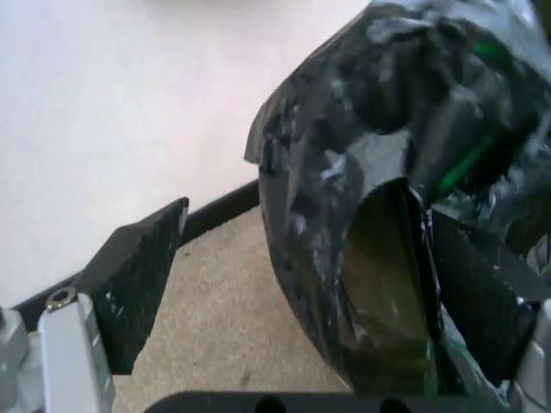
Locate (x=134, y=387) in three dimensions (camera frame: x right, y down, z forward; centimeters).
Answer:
(-22.2, 21.3, 43.6)

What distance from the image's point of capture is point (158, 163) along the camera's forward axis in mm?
551

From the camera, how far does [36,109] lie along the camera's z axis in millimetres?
435

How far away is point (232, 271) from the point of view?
56.9 cm

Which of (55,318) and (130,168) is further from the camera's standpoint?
(130,168)

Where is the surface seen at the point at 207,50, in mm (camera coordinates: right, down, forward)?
(-126, -221, 514)

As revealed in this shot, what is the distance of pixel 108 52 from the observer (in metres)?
0.449

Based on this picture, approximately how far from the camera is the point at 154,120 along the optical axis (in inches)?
20.43

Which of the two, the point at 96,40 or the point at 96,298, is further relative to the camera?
the point at 96,40

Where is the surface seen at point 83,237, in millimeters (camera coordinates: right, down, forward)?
(-372, 41, 536)

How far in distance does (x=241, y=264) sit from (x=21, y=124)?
1.333 feet

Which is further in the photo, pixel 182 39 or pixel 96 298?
pixel 182 39

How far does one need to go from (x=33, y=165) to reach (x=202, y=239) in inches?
12.59

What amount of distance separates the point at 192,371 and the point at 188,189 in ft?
0.917

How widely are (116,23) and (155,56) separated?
0.215 feet

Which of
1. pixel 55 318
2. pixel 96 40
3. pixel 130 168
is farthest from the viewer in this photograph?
pixel 130 168

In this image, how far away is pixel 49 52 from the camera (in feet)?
1.365

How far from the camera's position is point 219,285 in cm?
55.2

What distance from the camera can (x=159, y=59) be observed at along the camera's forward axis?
1.593 ft

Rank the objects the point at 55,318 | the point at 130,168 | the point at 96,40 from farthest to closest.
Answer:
the point at 130,168, the point at 96,40, the point at 55,318

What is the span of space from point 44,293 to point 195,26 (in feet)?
1.569

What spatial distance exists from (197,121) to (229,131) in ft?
0.225

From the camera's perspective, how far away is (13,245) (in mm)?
487
